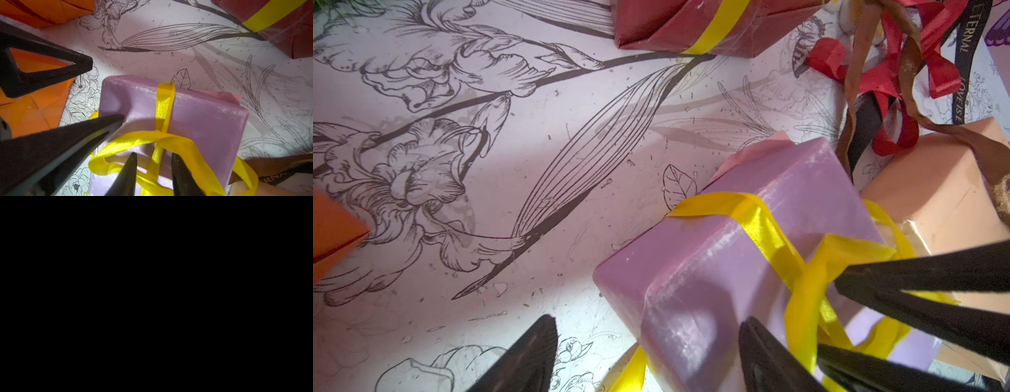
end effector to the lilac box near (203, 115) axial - 0.6 in
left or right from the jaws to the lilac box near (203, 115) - Right
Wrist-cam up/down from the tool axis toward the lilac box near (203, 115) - Up
